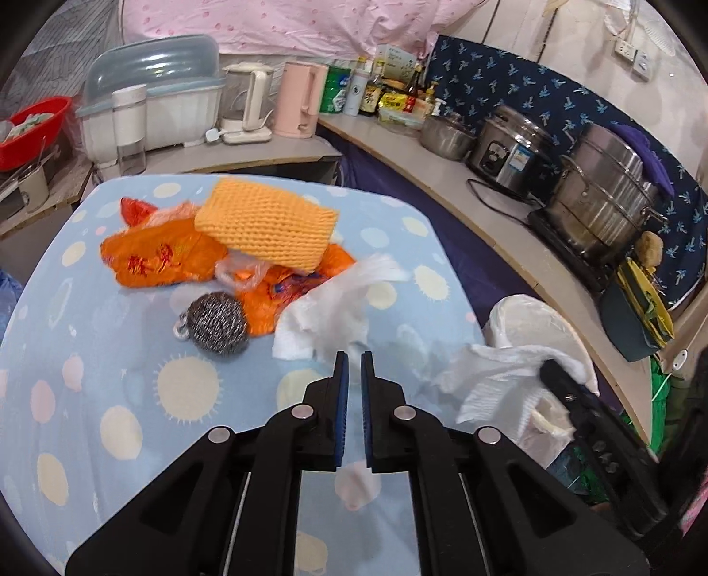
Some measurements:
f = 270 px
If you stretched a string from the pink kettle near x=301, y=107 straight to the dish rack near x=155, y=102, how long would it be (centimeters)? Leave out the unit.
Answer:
41.6
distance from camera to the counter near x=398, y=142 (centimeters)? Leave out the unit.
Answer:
76.1
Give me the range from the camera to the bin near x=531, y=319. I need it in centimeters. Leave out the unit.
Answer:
42.3
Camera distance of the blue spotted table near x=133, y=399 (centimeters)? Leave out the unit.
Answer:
16.9
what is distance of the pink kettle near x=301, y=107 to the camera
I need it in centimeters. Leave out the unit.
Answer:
65.3
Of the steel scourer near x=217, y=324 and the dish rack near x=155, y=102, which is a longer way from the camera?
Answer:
dish rack
